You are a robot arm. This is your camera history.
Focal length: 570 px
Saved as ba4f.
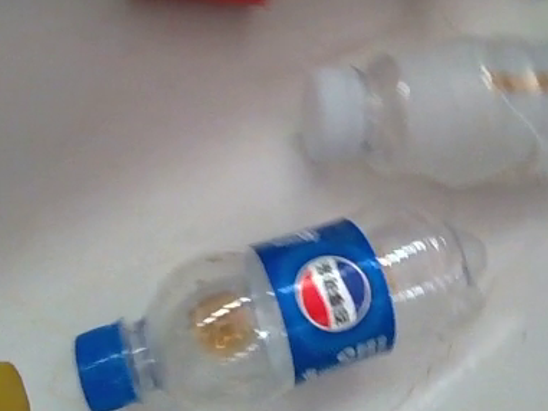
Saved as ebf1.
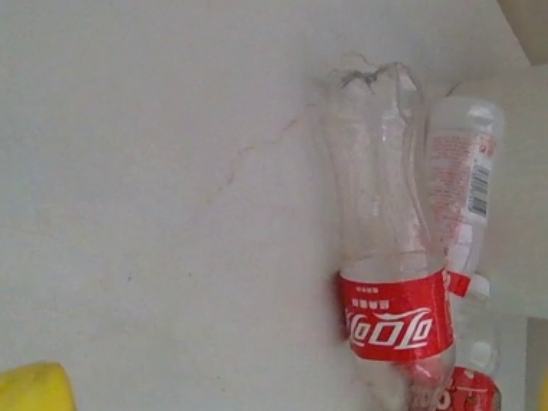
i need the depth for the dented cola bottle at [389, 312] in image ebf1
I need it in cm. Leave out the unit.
30.7

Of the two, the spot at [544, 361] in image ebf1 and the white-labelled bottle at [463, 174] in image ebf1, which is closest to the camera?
white-labelled bottle at [463, 174] in image ebf1

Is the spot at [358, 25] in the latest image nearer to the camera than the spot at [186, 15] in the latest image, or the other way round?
spot at [186, 15] in the latest image

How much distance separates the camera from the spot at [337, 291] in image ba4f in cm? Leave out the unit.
20.2

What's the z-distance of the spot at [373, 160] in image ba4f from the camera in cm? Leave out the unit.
23.7

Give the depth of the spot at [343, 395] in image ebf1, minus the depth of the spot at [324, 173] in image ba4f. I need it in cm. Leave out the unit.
7.3

